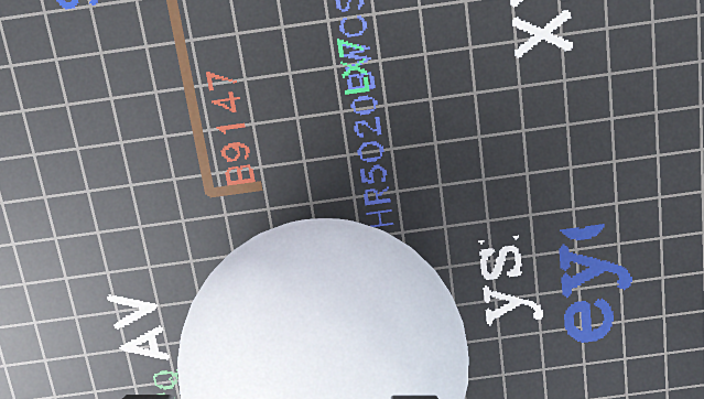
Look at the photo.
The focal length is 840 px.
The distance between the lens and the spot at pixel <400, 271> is 15.3 cm.
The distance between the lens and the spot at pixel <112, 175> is 18.9 cm.
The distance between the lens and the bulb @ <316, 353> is 14.1 cm.
